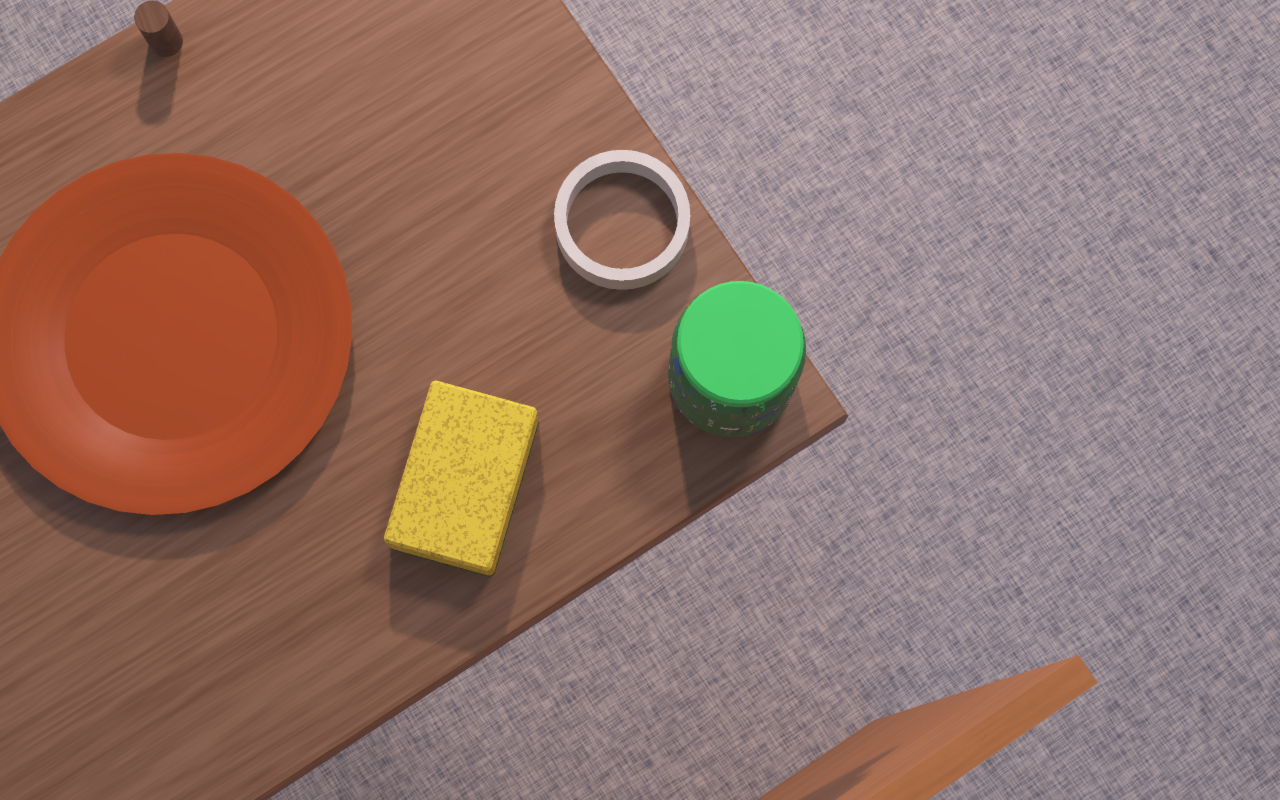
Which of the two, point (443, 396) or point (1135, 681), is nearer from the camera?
point (443, 396)

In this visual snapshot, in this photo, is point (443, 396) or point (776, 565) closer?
point (443, 396)

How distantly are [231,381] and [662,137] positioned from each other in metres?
1.015

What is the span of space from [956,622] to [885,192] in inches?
19.53

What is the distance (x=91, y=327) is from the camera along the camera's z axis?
130.6 cm

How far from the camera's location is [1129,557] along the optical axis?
6.995 feet

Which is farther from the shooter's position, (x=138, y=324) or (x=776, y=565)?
(x=776, y=565)

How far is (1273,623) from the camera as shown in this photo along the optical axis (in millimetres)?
2119

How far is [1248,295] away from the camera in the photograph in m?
2.195

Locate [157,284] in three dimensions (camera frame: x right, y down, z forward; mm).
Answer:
(-328, -78, 1313)

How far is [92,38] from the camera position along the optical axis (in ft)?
7.350

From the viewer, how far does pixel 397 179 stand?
1334mm

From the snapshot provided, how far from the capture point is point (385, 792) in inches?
81.50

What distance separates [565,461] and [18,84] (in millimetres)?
1216

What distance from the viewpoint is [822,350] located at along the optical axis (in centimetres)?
217.6

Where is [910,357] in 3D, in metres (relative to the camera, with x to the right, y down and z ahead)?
(0.305, -0.048, 2.175)

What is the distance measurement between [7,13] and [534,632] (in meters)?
0.947
